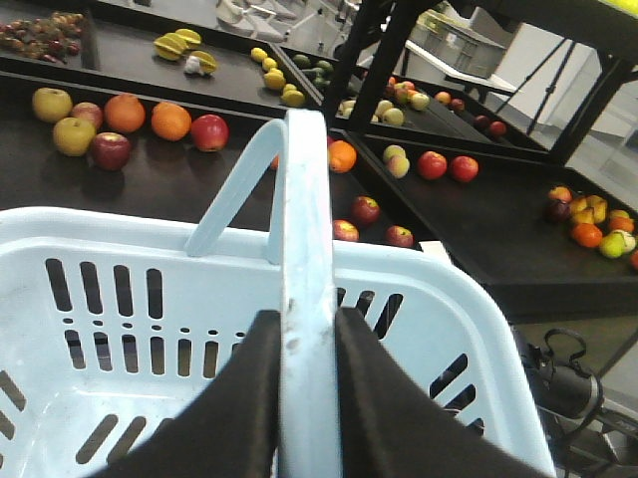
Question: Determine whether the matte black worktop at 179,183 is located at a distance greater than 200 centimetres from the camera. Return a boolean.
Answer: False

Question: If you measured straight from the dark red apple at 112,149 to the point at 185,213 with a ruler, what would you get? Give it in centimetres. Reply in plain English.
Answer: From the dark red apple at 112,149 to the point at 185,213 it is 20.0 centimetres.

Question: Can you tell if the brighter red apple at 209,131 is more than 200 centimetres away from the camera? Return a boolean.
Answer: False

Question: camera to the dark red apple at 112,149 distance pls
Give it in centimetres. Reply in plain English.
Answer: In camera coordinates, the dark red apple at 112,149 has a depth of 101.5 centimetres.

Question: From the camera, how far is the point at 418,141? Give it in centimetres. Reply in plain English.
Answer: The distance from the camera to the point at 418,141 is 181.2 centimetres.

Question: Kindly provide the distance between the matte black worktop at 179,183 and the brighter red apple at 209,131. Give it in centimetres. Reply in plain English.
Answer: The vector from the matte black worktop at 179,183 to the brighter red apple at 209,131 has a length of 19.1 centimetres.

